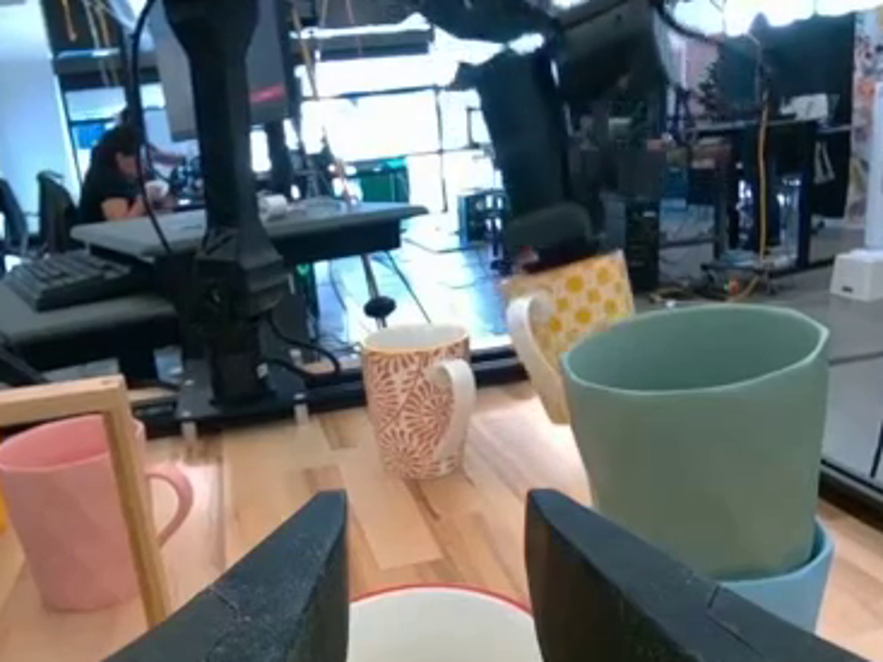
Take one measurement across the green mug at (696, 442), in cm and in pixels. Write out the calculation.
Real size ≈ 7.9 cm
Edge pixels: (578, 442), (821, 442)
Apparent size = 821 - 578 = 243 px
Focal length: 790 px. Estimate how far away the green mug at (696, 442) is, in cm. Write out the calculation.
Distance from the camera = focal length · real size / apparent size = 790 · 7.9 / 243 = 25.7 cm
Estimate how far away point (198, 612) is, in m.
0.070
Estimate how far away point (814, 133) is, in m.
4.249
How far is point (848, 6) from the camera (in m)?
4.276
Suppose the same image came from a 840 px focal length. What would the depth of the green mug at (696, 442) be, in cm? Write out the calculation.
Distance from the camera = focal length · real size / apparent size = 840 · 7.9 / 243 = 27.3 cm
